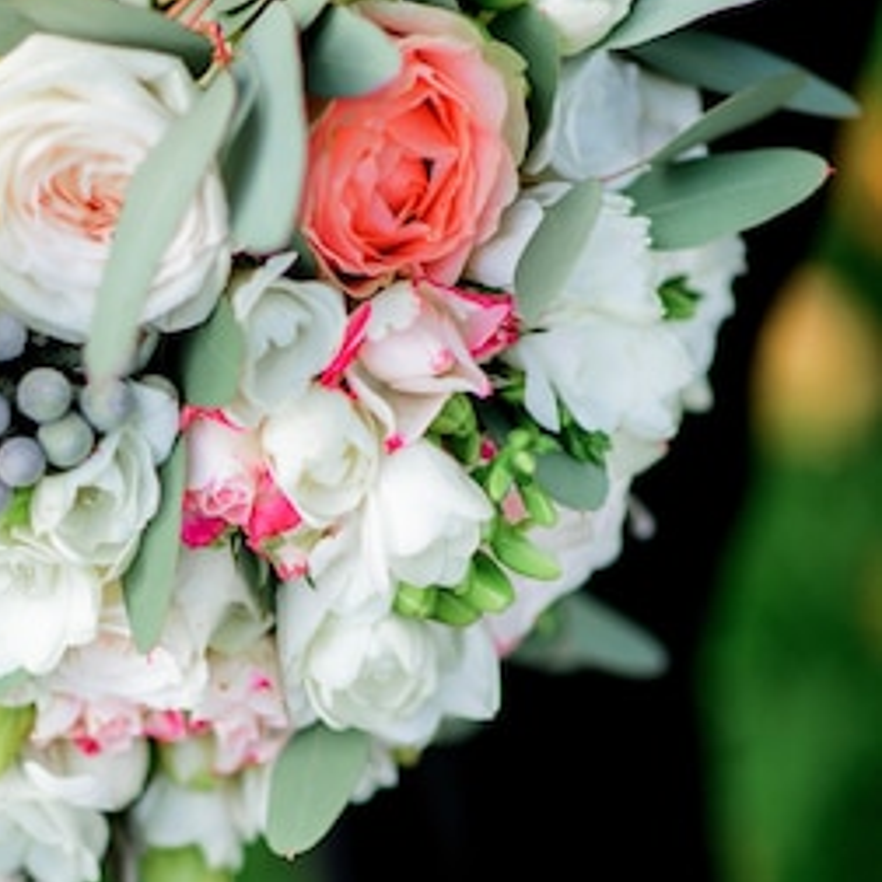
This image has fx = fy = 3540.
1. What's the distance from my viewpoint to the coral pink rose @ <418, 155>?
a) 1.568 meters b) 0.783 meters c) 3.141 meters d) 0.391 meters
b) 0.783 meters
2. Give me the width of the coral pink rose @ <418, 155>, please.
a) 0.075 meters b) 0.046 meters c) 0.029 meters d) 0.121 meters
b) 0.046 meters
